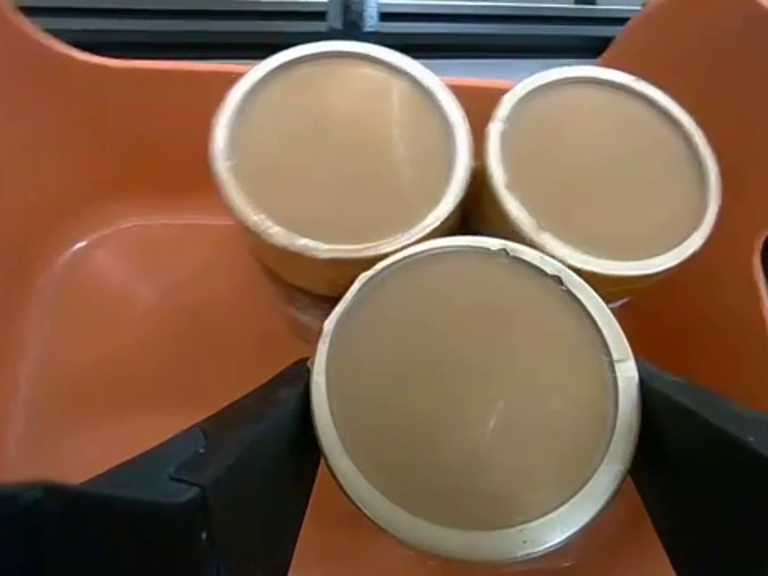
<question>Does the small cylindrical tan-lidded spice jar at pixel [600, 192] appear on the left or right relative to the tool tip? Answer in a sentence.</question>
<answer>For alignment with the small cylindrical tan-lidded spice jar at pixel [600, 192], the direction of travel is right.</answer>
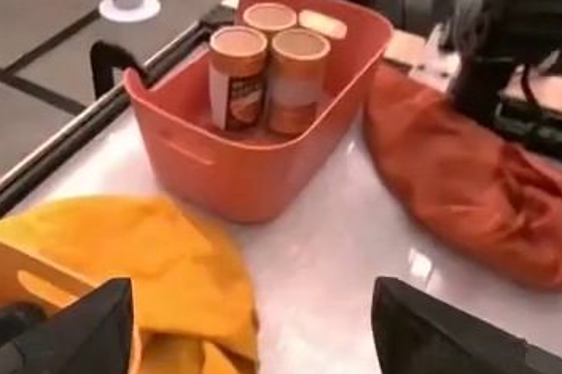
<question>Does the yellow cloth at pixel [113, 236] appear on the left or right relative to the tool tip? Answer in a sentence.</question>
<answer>For alignment with the yellow cloth, the direction of travel is left.</answer>
